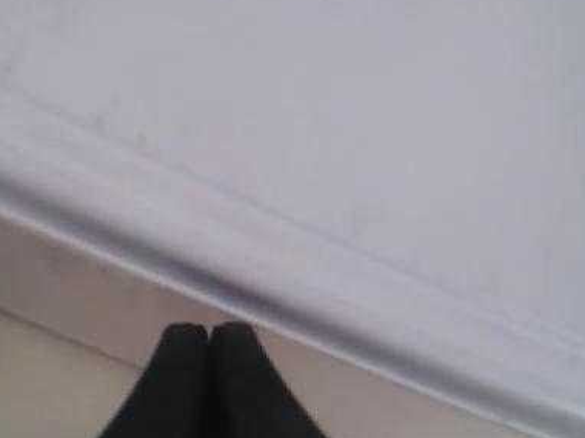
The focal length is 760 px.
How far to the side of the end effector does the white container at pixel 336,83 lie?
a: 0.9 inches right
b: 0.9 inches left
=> a
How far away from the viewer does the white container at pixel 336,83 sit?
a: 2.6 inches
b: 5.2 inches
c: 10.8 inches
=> b
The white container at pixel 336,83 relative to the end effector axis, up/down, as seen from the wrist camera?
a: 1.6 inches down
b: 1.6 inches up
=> b
